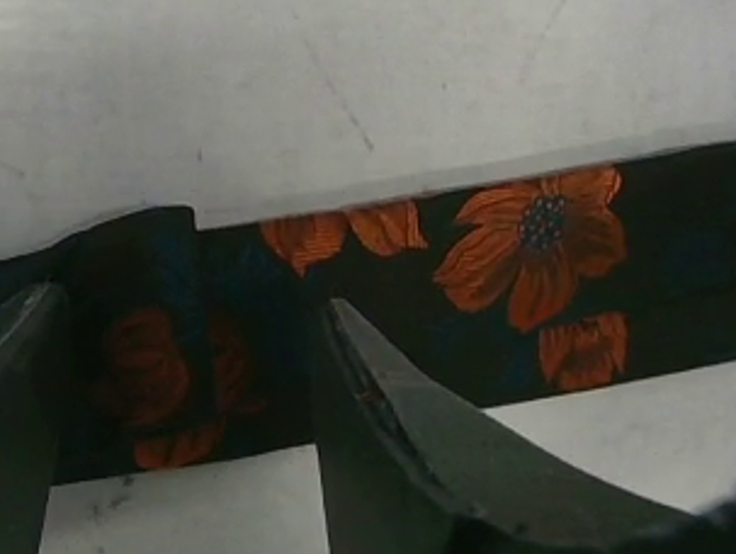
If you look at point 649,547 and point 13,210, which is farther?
point 13,210

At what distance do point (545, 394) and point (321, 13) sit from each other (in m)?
0.093

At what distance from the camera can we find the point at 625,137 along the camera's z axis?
21.3cm

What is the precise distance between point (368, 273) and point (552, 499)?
109 millimetres

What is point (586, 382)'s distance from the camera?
21.4cm

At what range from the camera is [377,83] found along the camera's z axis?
0.182 meters

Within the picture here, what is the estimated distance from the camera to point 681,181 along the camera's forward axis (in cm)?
21.6

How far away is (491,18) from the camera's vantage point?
0.630 ft

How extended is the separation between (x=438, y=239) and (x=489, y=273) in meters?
0.014

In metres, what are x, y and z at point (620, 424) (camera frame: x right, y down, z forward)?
(0.055, 0.032, 0.226)

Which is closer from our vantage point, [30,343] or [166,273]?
[30,343]

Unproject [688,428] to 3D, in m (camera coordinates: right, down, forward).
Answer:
(0.073, 0.034, 0.237)

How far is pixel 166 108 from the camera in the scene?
162 mm

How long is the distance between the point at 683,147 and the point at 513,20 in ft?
0.174

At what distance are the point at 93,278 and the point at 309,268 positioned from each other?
4.1 centimetres

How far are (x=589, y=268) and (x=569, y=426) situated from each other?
0.036 meters

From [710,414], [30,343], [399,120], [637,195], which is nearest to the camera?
[30,343]

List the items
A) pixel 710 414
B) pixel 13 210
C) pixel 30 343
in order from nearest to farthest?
pixel 30 343 < pixel 13 210 < pixel 710 414

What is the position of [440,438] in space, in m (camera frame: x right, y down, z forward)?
(0.006, 0.015, 0.092)

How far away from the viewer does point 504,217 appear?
0.196 metres

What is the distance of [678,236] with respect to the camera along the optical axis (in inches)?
8.56

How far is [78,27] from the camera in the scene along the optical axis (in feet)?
0.500

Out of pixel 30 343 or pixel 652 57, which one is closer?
pixel 30 343
